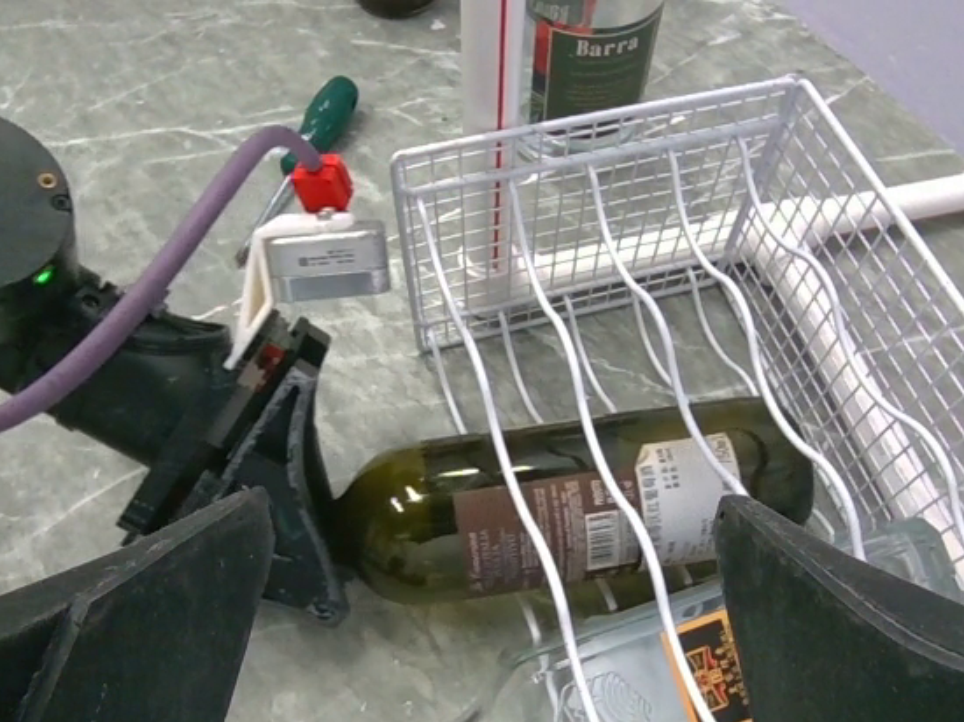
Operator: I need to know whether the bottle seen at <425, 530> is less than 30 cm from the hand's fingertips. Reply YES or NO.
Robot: YES
